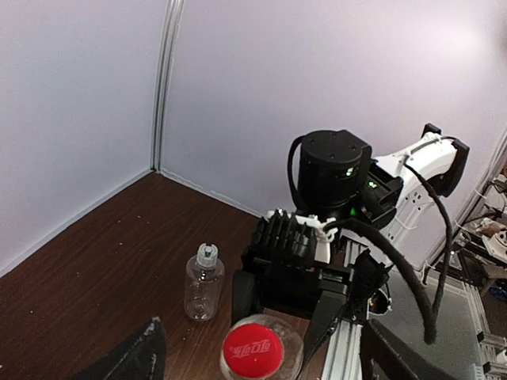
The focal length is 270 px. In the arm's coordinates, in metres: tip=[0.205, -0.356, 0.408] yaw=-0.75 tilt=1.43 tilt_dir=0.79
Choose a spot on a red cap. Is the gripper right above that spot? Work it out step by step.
Red cap: at (253, 351)
Where the gripper would land: (249, 363)
Error right in the picture: about 0.001 m
Error up in the picture: about 0.006 m
Picture right, in the arm's axes = (cos(yaw), sin(yaw)) = (cos(-0.75), sin(-0.75)) = (0.732, -0.682)
Picture up, in the arm's axes = (-sin(yaw), cos(yaw)) = (0.682, 0.732)
Move = error right * picture right + error up * picture up = 0.001 * (0.732, -0.682) + 0.006 * (0.682, 0.732) = (0.005, 0.004) m
Goal = tip + move = (0.205, -0.356) + (0.005, 0.004) = (0.210, -0.352) m
Distance to move = sqrt(0.005^2 + 0.004^2) = 0.006 m
Lined up (within 0.02 m)? 0.006 < 0.02, so yes
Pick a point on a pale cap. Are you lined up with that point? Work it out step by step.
Pale cap: at (207, 253)
Where the gripper would land: (249, 363)
Error right in the picture: about -0.044 m
Error up in the picture: about 0.249 m
Picture right, in the arm's axes = (cos(yaw), sin(yaw)) = (cos(-0.75), sin(-0.75)) = (0.732, -0.682)
Picture up, in the arm's axes = (-sin(yaw), cos(yaw)) = (0.682, 0.732)
Move = error right * picture right + error up * picture up = -0.044 * (0.732, -0.682) + 0.249 * (0.682, 0.732) = (0.138, 0.212) m
Goal = tip + move = (0.205, -0.356) + (0.138, 0.212) = (0.343, -0.144) m
Distance to move = sqrt(0.138^2 + 0.212^2) = 0.253 m
Lined up (within 0.02 m)? 0.253 >= 0.02, so no
